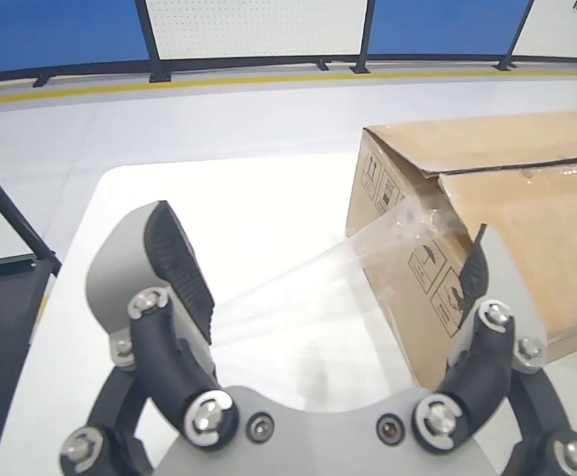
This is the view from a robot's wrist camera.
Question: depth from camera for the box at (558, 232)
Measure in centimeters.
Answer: It's 20.4 cm away.

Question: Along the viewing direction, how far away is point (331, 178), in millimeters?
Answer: Somewhere near 507 mm.

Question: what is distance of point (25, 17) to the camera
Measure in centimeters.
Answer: It's 163.9 cm away.

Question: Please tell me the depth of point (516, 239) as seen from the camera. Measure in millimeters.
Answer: That's 198 mm.

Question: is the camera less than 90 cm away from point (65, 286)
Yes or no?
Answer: Yes

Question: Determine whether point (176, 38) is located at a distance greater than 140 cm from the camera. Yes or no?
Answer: Yes

